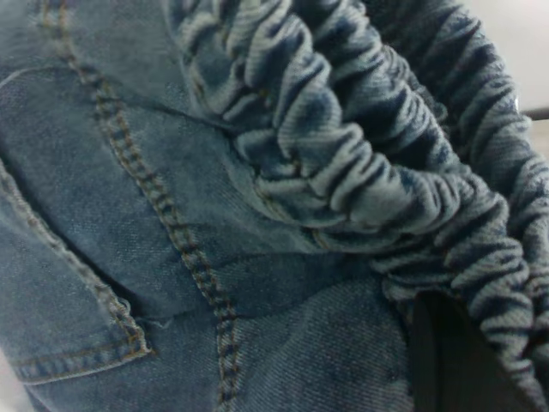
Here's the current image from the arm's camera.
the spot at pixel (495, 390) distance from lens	8.6 cm
